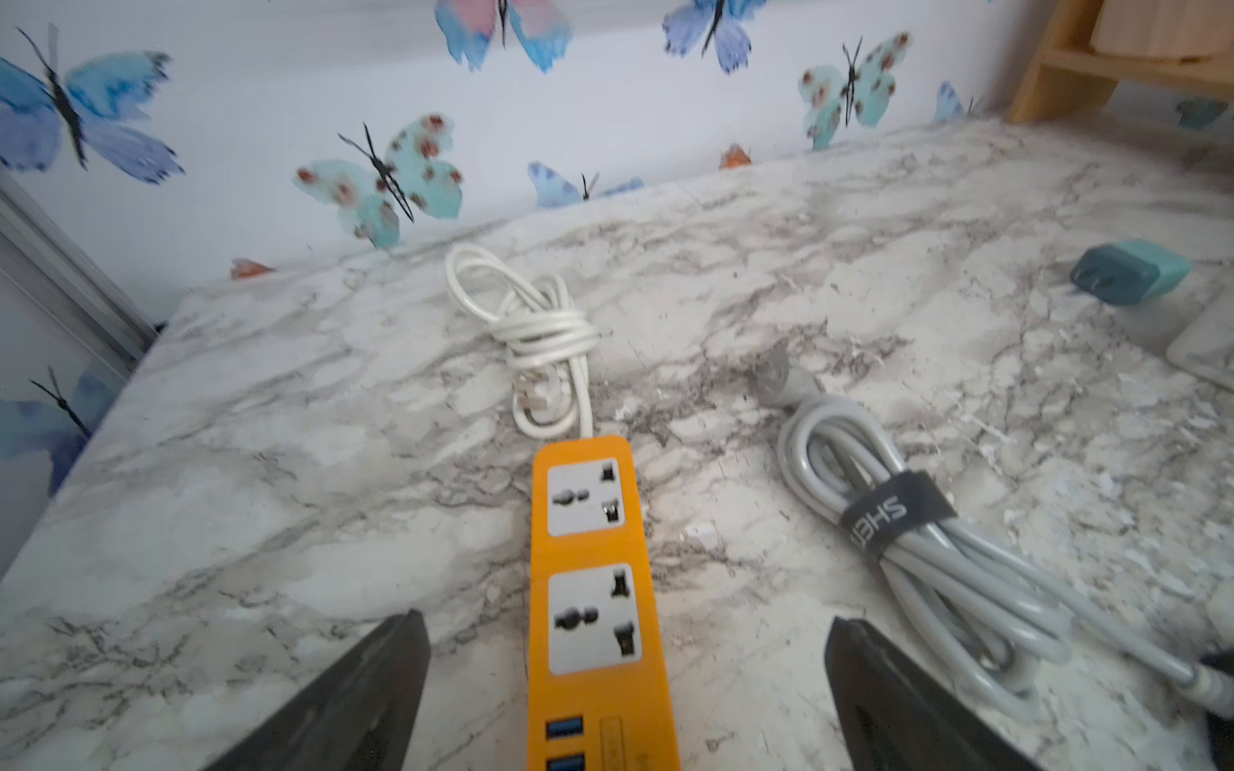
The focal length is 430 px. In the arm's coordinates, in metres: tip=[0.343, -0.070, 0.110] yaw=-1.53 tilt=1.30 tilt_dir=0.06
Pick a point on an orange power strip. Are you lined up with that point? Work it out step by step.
Orange power strip: pixel (598, 705)
Where the gripper would land, going straight down: (640, 725)
Error right in the image ≈ -0.015 m
Error up in the image ≈ 0.006 m
Image right, in the arm's axes = (cos(yaw), sin(yaw)) = (cos(-1.53), sin(-1.53)) = (0.041, -0.999)
Image up, in the arm's axes = (-sin(yaw), cos(yaw)) = (0.999, 0.041)
Move = error right × image right + error up × image up = -0.015 × (0.041, -0.999) + 0.006 × (0.999, 0.041) = (0.005, 0.015) m
Target = tip + move = (0.343, -0.070) + (0.005, 0.015) = (0.348, -0.055) m
Length of the move = √(0.005² + 0.015²) = 0.016 m
Lined up (within 0.02 m)? 0.016 < 0.02, so yes
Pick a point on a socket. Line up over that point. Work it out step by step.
Socket: pixel (585, 486)
Where the gripper would land, going straight down: (640, 725)
Error right in the image ≈ -0.024 m
Error up in the image ≈ 0.085 m
Image right, in the arm's axes = (cos(yaw), sin(yaw)) = (cos(-1.53), sin(-1.53)) = (0.041, -0.999)
Image up, in the arm's axes = (-sin(yaw), cos(yaw)) = (0.999, 0.041)
Move = error right × image right + error up × image up = -0.024 × (0.041, -0.999) + 0.085 × (0.999, 0.041) = (0.084, 0.027) m
Target = tip + move = (0.343, -0.070) + (0.084, 0.027) = (0.427, -0.043) m
Length of the move = √(0.084² + 0.027²) = 0.088 m
Lined up before the move (within 0.02 m)? 0.088 ≥ 0.02, so no
